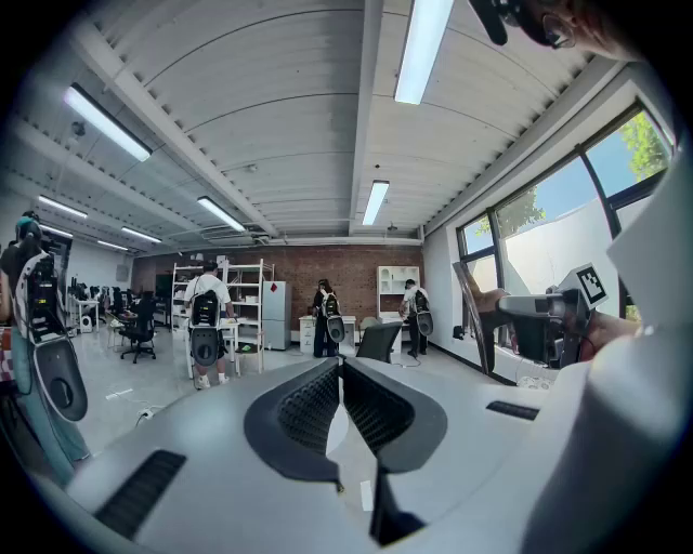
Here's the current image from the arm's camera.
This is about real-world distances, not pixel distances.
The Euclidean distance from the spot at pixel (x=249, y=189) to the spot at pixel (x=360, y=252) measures 279 centimetres.
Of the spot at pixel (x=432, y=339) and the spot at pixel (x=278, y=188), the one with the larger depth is the spot at pixel (x=432, y=339).
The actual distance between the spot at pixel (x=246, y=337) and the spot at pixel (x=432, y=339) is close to 451 centimetres.
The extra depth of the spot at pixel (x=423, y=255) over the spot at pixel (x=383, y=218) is 70 centimetres.
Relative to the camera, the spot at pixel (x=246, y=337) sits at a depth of 360 centimetres.
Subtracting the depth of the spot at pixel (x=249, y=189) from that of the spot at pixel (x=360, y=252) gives 182 centimetres.
